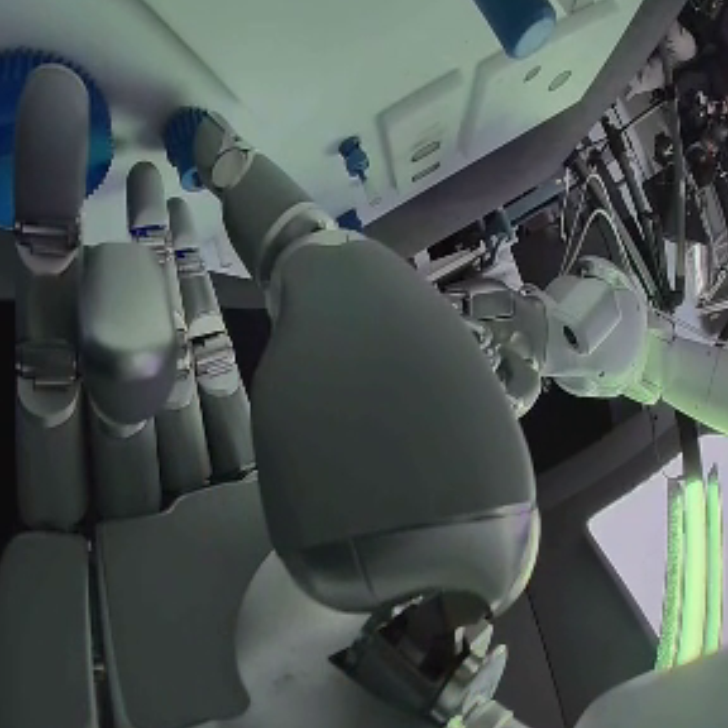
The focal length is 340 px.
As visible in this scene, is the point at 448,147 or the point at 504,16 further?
the point at 448,147

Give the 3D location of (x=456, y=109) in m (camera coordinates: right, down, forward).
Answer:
(0.062, -0.118, 0.183)

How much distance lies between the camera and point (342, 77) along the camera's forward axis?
0.117 metres

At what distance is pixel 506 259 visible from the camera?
1559mm

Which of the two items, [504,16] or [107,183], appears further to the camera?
[107,183]

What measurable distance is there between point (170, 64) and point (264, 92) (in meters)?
0.036

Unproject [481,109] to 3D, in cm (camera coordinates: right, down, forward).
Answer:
(8.7, -12.9, 20.1)

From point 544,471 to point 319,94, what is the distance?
11.573 ft

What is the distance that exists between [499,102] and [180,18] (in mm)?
216

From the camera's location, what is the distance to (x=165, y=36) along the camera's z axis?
6.5 centimetres

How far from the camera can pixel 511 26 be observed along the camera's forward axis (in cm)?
6.4

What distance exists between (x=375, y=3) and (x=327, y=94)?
0.043 m

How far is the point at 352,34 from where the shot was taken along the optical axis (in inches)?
3.74

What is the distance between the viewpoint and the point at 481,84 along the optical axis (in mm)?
172

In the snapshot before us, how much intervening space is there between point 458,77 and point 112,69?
6.50 inches

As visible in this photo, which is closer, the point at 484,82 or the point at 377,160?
the point at 484,82

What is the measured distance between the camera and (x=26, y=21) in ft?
0.113

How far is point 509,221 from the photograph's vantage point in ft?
4.349

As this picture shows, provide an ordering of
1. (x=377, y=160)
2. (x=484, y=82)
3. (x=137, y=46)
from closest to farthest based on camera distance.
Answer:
(x=137, y=46), (x=484, y=82), (x=377, y=160)

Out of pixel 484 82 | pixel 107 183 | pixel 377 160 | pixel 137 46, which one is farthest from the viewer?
pixel 377 160

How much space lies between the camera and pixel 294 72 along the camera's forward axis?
3.92 inches

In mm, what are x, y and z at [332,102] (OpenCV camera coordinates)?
(-10, -90, 131)

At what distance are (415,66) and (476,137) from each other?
0.133 m
